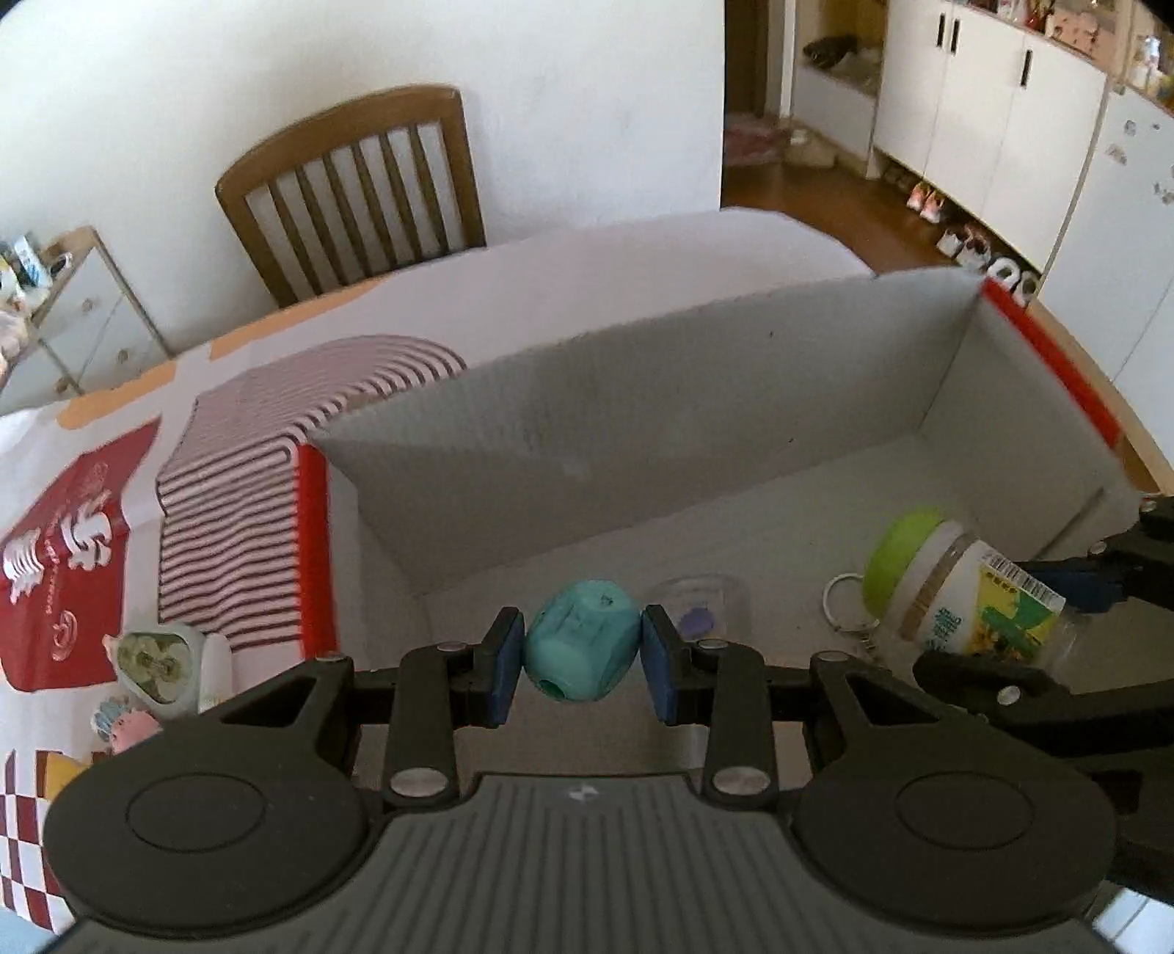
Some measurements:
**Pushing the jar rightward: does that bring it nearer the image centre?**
no

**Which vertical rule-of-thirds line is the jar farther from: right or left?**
left

